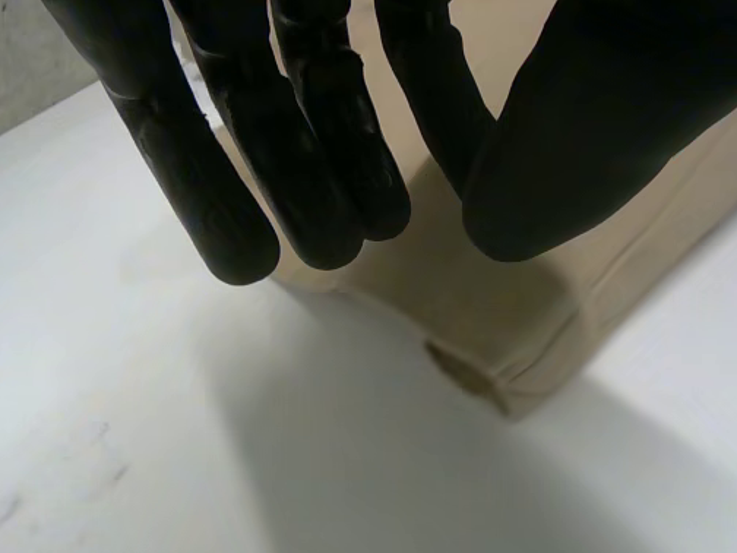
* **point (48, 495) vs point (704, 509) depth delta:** 7 centimeters
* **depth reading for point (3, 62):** 61 centimeters
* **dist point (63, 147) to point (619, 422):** 49 centimeters
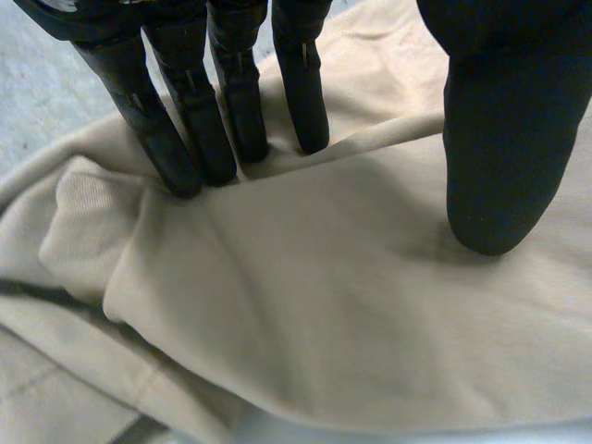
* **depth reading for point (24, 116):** 51 centimeters
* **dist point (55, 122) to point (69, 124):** 2 centimeters
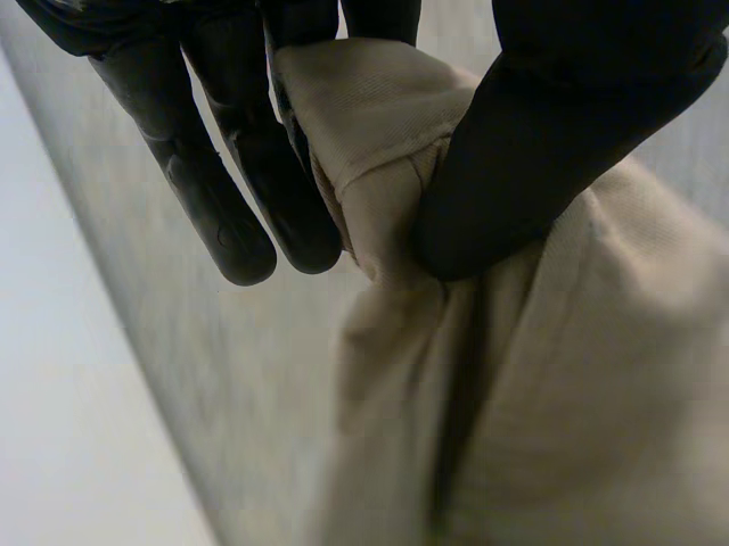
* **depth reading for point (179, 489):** 62 centimeters
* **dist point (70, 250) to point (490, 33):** 66 centimeters
